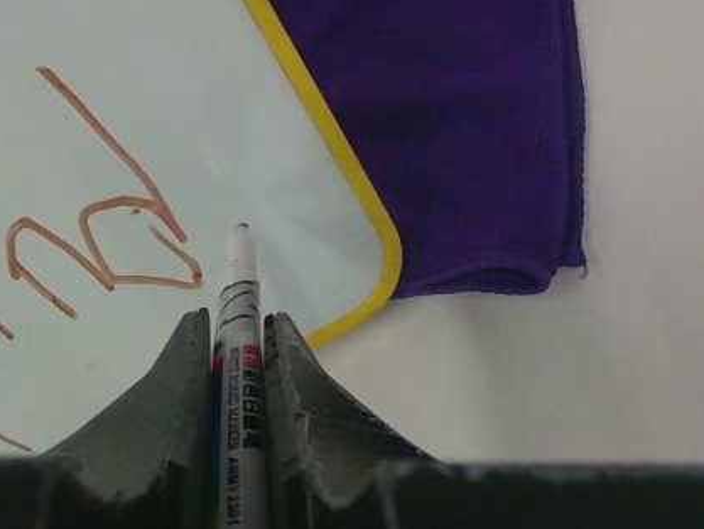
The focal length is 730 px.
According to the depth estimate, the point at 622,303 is 23.4 cm from the camera.
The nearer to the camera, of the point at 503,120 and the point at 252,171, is the point at 252,171.
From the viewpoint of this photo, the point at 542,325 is 23.9 cm away.
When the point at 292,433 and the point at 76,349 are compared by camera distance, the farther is the point at 76,349.
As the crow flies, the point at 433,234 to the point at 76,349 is 12.2 cm.
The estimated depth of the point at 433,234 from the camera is 24.6 cm.
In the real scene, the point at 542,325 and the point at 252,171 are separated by 10.3 cm, point to point.
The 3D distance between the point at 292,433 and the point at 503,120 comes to 19.1 cm.
